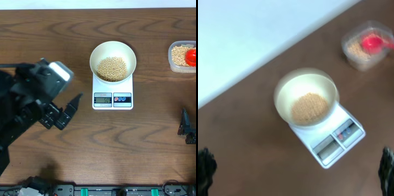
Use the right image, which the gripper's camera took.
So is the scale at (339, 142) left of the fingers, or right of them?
right
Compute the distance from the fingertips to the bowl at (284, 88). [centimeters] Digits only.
42.4
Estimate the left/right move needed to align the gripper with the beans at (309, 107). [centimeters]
right by 3.3
